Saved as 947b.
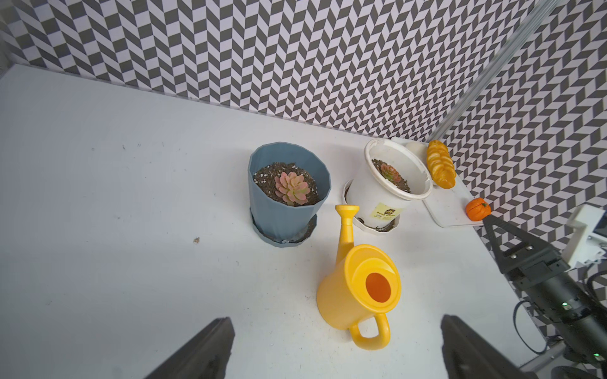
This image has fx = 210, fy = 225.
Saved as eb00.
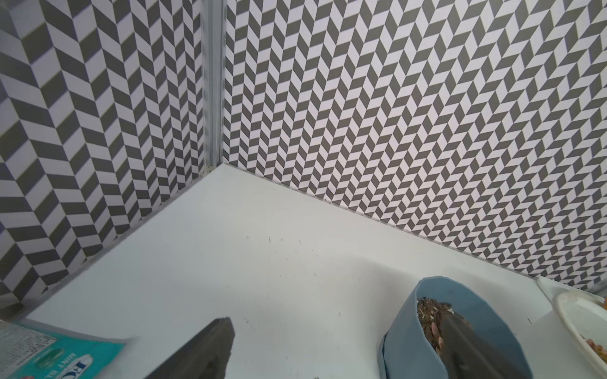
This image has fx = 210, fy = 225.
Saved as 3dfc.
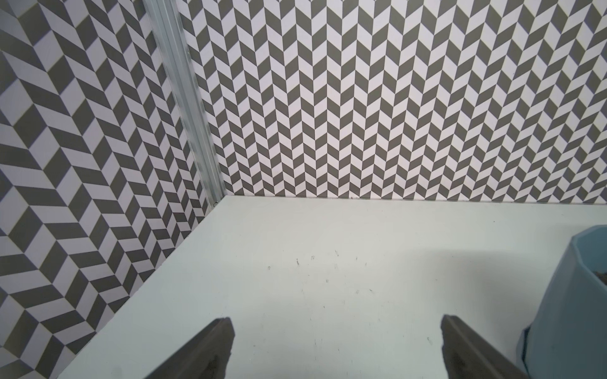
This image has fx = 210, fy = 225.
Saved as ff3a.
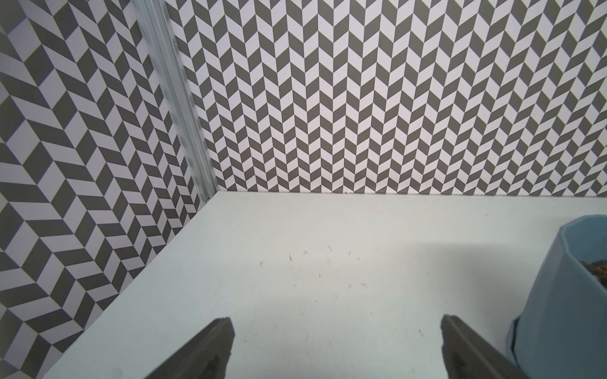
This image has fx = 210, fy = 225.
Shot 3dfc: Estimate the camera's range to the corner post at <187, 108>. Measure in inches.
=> 16.4 inches
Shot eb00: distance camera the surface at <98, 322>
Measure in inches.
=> 10.2 inches
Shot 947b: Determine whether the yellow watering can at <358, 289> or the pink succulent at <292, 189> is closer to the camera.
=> the yellow watering can
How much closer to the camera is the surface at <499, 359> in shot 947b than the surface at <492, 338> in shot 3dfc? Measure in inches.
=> 6.4 inches
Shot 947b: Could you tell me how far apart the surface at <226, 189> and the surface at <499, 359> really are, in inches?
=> 18.0 inches
